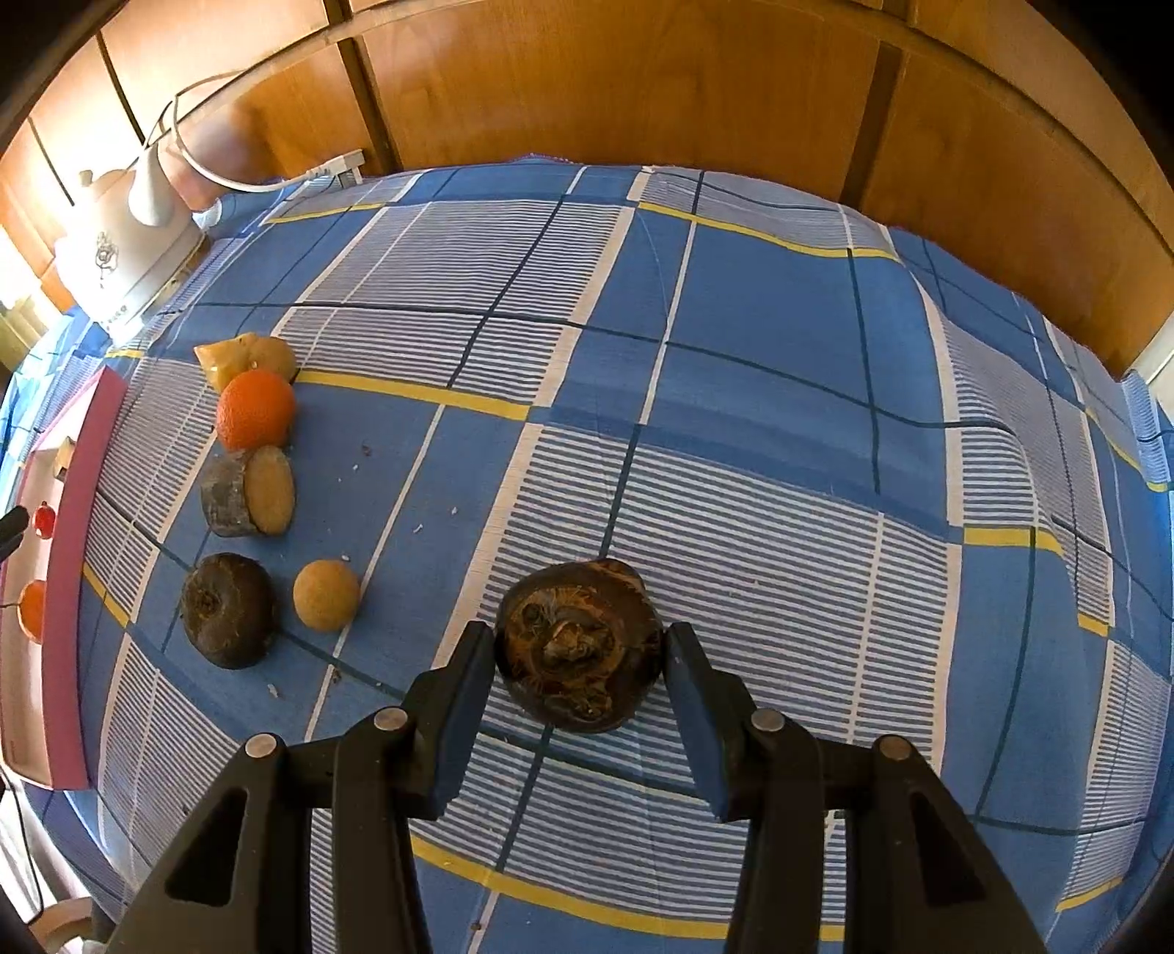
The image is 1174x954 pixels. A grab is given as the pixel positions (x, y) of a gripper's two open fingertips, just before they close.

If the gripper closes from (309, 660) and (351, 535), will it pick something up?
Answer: Yes

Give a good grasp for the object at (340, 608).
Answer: [[317, 663], [359, 539]]

